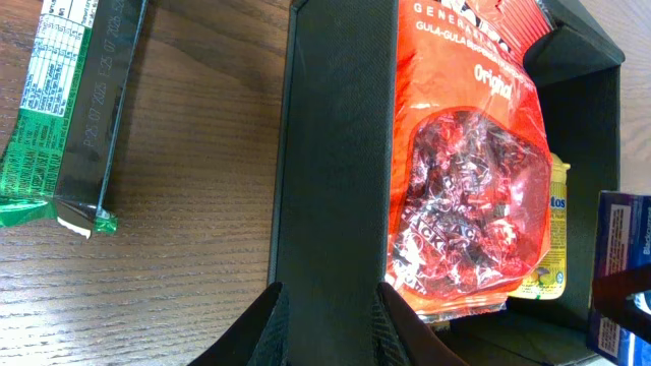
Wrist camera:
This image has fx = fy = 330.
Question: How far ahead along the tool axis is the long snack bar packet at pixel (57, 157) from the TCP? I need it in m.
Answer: 0.031 m in the pointing direction.

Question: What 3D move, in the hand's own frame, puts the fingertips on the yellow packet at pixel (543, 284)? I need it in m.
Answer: Measured from the fingertips in gripper coordinates, the yellow packet at pixel (543, 284) lies 0.129 m to the right, 0.067 m down and 0.078 m forward.

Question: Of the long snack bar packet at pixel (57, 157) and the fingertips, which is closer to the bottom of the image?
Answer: The fingertips are closer to the bottom edge than the long snack bar packet at pixel (57, 157).

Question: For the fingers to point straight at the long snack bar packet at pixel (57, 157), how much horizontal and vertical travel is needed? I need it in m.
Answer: Jog 0.090 m to the left and 0.032 m up.

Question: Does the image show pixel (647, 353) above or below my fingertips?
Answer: In the image, pixel (647, 353) is below the fingertips.

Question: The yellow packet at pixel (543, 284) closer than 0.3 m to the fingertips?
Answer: Yes.

